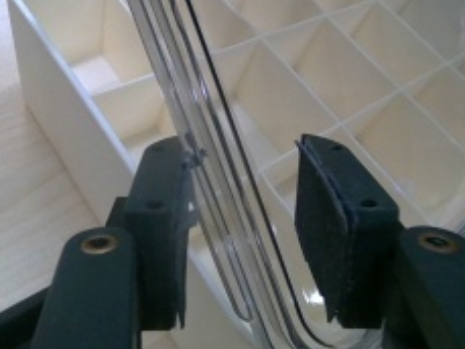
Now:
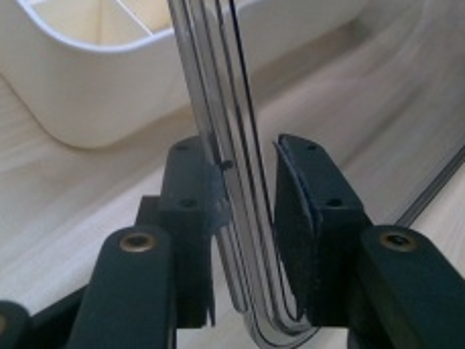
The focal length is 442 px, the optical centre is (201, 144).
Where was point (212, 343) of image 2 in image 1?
out of view
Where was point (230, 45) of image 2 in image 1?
moved
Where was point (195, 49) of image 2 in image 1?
moved
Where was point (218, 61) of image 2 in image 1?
moved
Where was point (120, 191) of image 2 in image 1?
out of view
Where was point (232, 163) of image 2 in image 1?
moved
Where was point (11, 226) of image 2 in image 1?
out of view
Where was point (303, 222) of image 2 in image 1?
on the gripper
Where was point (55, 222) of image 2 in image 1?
out of view
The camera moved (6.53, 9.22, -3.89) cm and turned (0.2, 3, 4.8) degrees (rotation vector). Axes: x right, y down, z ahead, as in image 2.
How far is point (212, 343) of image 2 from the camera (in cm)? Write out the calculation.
Same point in image 1: out of view, so can't triangulate
Estimated depth ≈ 18.9 cm
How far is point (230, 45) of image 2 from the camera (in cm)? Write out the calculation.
Same point in image 1: it moved, so can't triangulate
Estimated depth ≈ 7.7 cm
